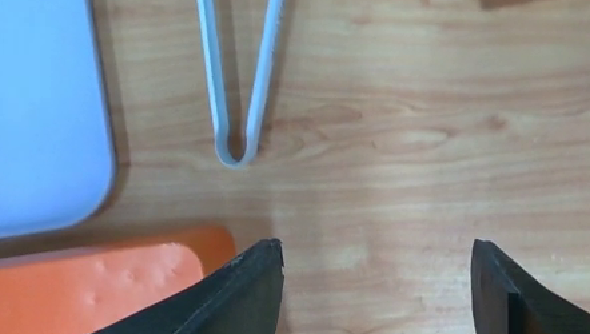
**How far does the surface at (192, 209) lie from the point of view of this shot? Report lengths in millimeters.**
Around 347 mm.

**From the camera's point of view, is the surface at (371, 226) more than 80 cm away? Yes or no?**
No.

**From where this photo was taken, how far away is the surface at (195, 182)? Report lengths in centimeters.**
Around 34.6 cm.

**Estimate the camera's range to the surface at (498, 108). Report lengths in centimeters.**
Around 32.5 cm.

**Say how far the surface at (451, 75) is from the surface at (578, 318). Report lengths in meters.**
Around 0.261 m.

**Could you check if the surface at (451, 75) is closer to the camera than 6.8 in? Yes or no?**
No.

